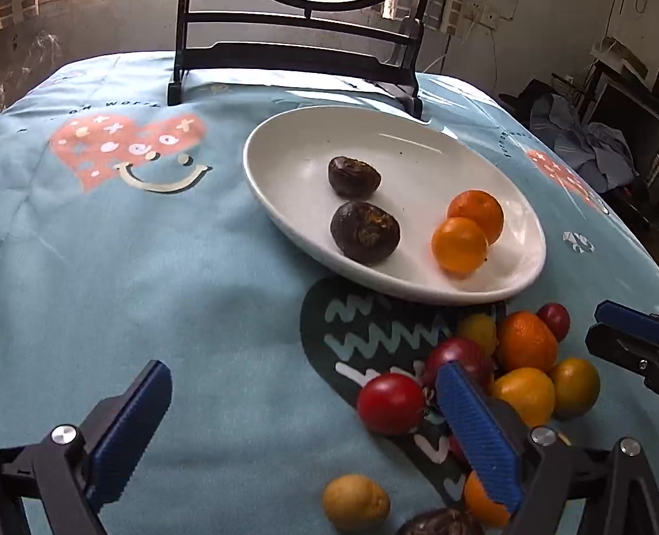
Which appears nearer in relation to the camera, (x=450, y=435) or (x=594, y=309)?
(x=450, y=435)

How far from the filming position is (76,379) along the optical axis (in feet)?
0.431

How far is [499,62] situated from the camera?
112.0 cm

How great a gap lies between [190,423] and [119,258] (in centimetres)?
11.1

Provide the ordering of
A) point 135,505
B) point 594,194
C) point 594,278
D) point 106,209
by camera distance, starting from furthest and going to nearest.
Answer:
point 594,194 > point 594,278 > point 106,209 > point 135,505

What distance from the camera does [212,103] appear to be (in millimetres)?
344

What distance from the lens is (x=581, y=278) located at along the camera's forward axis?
0.278 m

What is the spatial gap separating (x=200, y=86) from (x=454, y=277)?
1.300ft

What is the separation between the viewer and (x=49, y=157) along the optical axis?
0.222m

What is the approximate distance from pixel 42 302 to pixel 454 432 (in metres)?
0.210

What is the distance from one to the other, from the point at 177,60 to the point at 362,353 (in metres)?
0.404

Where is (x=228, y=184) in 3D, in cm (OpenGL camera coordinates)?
(-7.8, 6.5, -26.1)

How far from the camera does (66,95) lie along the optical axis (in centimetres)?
32.7

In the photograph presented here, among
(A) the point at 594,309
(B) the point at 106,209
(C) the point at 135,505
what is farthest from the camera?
(A) the point at 594,309

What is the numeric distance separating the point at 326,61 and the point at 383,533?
21.08 inches

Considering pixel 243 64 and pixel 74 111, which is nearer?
pixel 74 111

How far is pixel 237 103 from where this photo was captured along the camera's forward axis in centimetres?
35.5

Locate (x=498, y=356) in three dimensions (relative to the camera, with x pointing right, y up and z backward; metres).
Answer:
(0.103, -0.054, -0.190)

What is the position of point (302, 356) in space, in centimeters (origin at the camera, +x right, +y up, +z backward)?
(-1.4, -4.6, -17.8)

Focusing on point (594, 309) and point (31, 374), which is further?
point (594, 309)

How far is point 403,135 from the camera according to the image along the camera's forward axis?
1.167ft

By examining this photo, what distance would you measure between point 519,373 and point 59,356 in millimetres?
241

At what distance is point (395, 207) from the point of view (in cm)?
28.1
